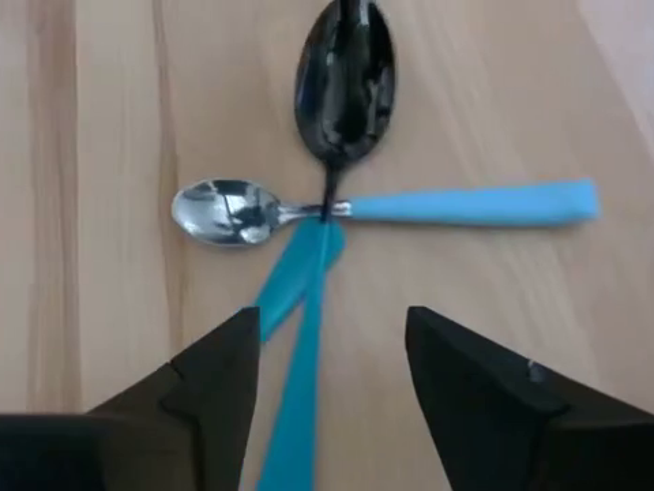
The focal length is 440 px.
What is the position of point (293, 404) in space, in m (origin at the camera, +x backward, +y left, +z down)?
(-0.157, 0.012, 0.057)

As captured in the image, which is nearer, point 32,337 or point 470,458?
point 470,458

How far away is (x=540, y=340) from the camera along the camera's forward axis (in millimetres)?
161

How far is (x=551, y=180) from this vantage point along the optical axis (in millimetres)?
178

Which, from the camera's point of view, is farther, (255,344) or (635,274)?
(635,274)

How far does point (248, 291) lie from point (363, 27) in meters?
0.110

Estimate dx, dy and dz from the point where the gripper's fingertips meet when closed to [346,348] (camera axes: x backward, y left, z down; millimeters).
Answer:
(-54, -6, 19)

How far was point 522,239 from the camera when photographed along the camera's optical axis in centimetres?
17.2

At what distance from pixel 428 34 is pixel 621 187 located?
10.2cm

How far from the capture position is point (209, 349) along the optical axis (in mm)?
78

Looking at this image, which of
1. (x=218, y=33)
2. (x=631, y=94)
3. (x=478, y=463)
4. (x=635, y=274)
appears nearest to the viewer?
(x=478, y=463)

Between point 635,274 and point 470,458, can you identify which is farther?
point 635,274

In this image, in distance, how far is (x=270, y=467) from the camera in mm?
151

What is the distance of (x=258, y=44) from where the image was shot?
207 millimetres

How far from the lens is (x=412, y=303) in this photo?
0.167 metres

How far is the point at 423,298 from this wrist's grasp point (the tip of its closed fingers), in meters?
0.067

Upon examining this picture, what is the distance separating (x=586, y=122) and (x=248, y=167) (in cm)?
13.8

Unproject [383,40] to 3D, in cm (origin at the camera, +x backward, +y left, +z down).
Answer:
(-17.7, -2.2, -8.1)

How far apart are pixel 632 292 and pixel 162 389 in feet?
0.543

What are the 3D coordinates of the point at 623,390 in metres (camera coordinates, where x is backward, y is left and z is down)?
(-0.154, -0.098, 0.048)

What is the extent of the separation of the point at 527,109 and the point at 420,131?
4.4 centimetres

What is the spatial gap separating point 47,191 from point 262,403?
136 mm

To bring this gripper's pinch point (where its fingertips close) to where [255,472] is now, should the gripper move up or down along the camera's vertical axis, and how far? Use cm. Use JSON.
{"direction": "down", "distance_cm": 6.0}

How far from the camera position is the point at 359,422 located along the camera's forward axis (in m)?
0.155

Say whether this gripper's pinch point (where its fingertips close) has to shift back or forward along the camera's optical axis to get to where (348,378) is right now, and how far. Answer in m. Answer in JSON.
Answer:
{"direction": "forward", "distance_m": 0.050}

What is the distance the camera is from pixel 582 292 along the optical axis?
16.5 centimetres

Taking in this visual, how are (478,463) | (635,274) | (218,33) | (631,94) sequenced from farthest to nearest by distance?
(218,33)
(631,94)
(635,274)
(478,463)
